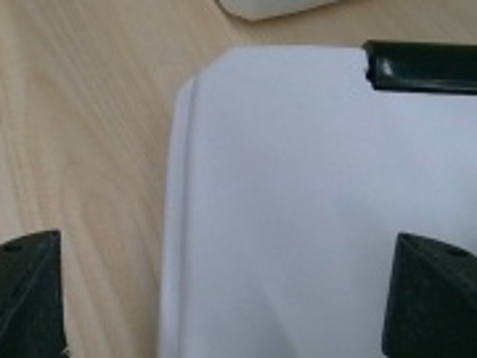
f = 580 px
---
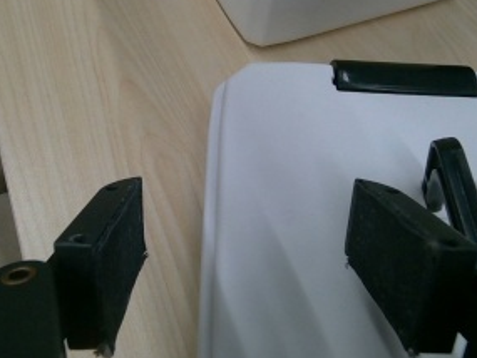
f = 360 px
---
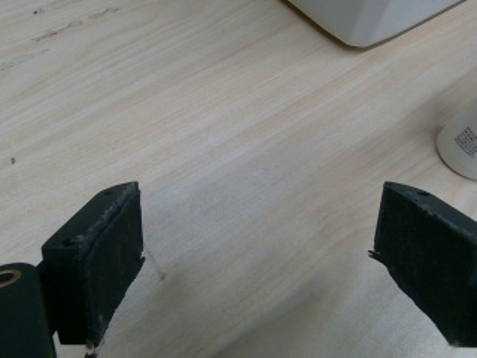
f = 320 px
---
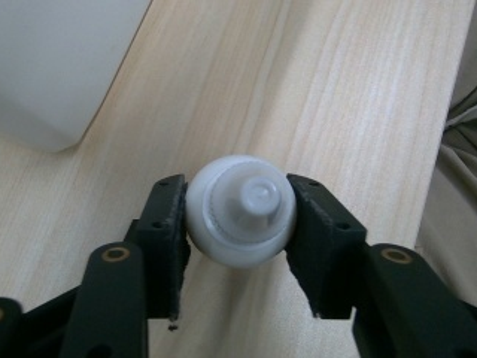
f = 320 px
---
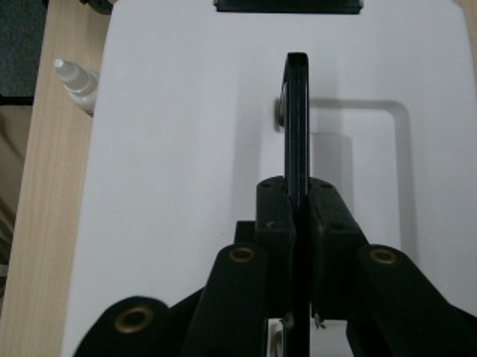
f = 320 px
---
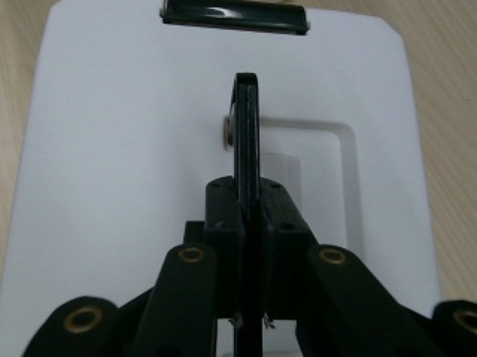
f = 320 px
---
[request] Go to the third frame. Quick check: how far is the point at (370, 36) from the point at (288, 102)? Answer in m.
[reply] It's about 0.055 m.
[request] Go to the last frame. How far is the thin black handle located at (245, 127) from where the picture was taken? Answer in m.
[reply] Close to 0.096 m.
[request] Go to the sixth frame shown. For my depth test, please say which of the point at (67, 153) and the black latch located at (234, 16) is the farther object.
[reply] I think the black latch located at (234, 16).
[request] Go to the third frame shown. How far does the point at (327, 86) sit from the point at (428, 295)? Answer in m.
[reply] About 0.117 m.
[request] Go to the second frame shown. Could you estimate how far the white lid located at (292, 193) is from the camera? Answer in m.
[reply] About 0.146 m.
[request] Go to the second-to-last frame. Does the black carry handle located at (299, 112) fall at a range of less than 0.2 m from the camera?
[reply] yes
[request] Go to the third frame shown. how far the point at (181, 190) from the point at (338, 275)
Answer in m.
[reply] I get 0.071 m.
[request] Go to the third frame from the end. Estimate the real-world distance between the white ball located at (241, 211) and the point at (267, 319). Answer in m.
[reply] It comes to 0.074 m.
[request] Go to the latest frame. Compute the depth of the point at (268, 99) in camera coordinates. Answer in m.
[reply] Close to 0.140 m.
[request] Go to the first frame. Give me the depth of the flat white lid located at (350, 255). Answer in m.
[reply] Close to 0.145 m.
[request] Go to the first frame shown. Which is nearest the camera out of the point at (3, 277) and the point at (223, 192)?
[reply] The point at (3, 277), it seems.
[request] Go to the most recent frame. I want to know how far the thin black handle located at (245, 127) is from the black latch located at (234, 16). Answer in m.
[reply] Just about 0.072 m.
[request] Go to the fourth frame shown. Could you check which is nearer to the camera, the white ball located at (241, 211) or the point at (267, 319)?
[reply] The white ball located at (241, 211) is closest.
